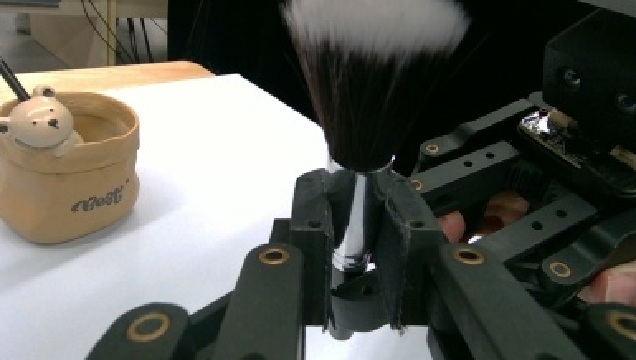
From the lens, the little bear at (37, 121) is about 18.1 centimeters away.
In the depth comparison of the point at (128, 248) and the point at (580, 288), the closer one is the point at (580, 288).
The distance from the camera to the point at (630, 197) is 11.6 centimeters.
A straight line from the little bear at (37, 121) to the point at (580, 288) would be 24.4 centimeters long.
Seen from the camera, the point at (128, 283) lies at a depth of 23.2 centimeters.
The depth of the point at (156, 337) is 5.3 centimeters.
From where the picture was taken, the point at (18, 182) is about 20.9 centimeters away.
The distance from the camera to the point at (141, 83) is 48.5 centimeters.
